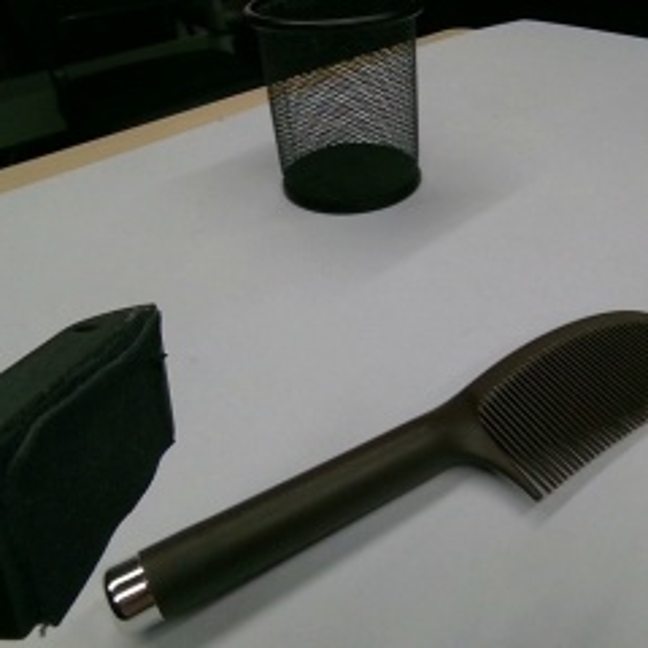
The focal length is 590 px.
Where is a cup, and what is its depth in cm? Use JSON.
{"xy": [336, 44], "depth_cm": 26.7}
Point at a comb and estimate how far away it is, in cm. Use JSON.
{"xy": [579, 387], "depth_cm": 20.6}
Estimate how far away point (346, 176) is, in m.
0.31
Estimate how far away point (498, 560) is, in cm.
16.3
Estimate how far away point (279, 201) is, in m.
0.34
